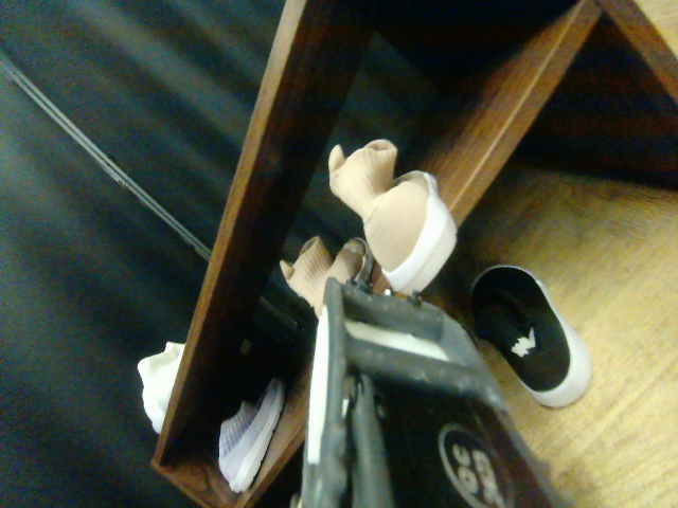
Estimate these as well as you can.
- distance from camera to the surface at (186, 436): 31.8 cm
